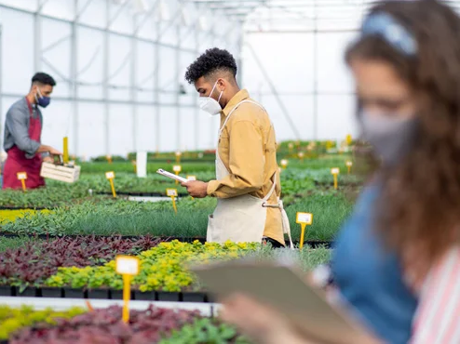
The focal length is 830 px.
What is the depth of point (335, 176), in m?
9.223
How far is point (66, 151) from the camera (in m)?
7.611
